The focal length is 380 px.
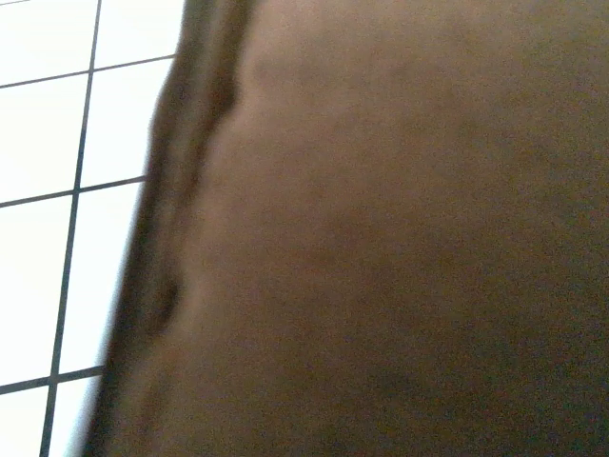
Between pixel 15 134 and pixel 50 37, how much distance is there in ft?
0.305

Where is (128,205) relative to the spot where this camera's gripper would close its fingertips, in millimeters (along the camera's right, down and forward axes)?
(-95, -48, 109)

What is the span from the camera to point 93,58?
0.857ft

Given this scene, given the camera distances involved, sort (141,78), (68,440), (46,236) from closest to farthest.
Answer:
(68,440), (46,236), (141,78)

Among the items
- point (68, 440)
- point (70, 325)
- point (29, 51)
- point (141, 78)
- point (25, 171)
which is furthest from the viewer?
point (29, 51)

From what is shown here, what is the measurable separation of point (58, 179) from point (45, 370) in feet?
0.351

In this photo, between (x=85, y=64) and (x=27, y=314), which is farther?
(x=85, y=64)

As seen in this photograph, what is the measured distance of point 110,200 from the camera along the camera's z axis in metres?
0.205

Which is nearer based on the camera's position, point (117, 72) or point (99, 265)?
point (99, 265)

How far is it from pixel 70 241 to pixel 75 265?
15 millimetres

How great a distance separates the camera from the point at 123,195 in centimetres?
20.6

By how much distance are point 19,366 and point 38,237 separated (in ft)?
0.216

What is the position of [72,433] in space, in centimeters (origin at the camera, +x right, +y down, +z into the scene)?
(-9.4, 8.3, 15.3)

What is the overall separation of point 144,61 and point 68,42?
0.219ft

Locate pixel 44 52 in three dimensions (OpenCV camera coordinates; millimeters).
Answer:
(-185, -128, 267)

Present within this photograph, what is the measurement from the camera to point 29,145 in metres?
0.228

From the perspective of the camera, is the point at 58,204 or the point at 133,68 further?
the point at 133,68

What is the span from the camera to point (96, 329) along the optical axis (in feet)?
0.566

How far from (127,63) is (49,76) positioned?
53 mm

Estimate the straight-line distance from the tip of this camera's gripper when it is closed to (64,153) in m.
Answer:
0.209

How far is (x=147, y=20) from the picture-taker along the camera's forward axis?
0.909ft

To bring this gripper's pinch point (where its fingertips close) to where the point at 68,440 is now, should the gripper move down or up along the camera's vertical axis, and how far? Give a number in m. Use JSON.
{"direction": "down", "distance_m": 0.051}

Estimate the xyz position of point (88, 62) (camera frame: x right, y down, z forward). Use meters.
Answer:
(-0.149, -0.117, 0.259)

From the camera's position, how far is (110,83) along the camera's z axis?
0.248 m

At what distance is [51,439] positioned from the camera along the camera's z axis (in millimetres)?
153

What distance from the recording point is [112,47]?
0.265 m
